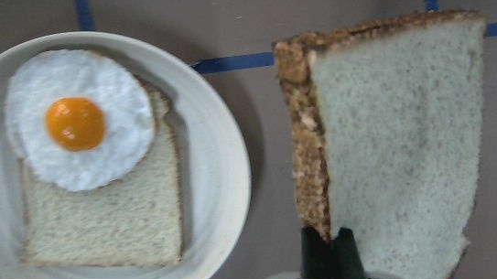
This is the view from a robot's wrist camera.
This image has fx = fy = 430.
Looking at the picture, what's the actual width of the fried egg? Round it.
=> 9 centimetres
